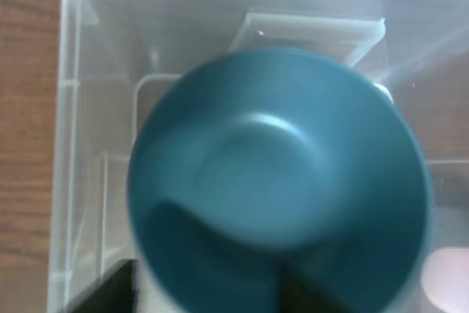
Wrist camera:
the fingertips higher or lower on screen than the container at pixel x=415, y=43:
Lower.
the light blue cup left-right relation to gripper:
Right.
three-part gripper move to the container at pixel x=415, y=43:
Right 0.217 m, up 0.053 m, forward 0.250 m.
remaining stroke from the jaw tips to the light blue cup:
0.127 m.
